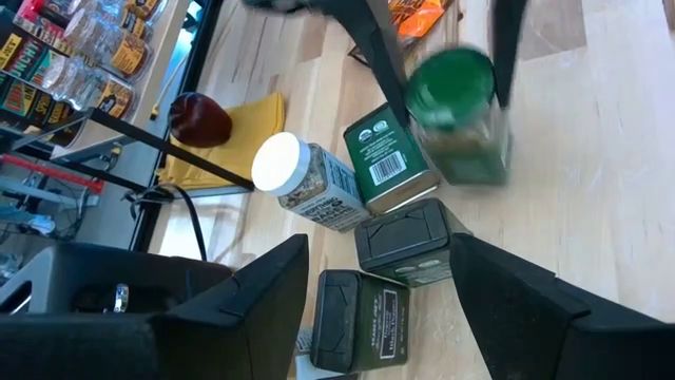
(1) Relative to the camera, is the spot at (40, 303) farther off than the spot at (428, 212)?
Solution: Yes.
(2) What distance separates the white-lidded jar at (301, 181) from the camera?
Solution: 9.2 in.
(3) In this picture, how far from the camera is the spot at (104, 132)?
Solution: 13.3 in.
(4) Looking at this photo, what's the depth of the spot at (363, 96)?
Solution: 14.2 in.
